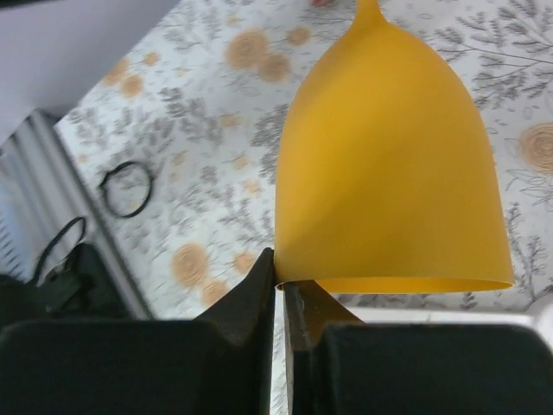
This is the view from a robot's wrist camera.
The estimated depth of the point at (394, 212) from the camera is 9.5 centimetres.
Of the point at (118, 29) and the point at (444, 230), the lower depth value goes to the point at (444, 230).
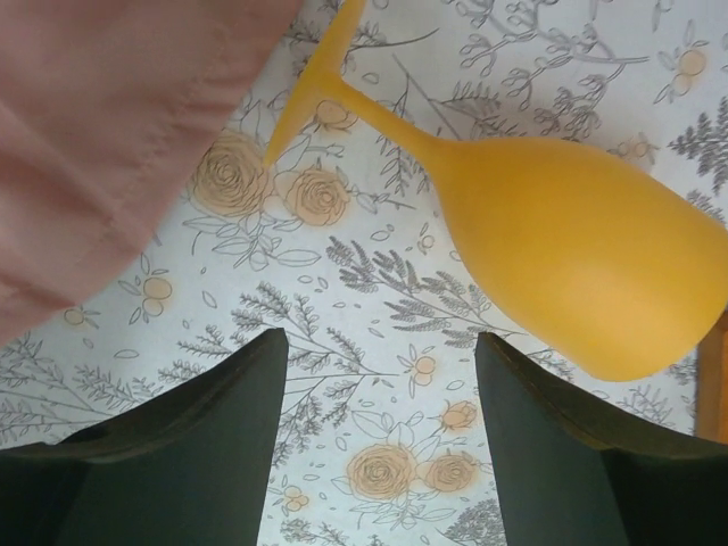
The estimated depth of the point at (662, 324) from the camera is 16.3 centimetres.
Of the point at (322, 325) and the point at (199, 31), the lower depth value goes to the point at (199, 31).
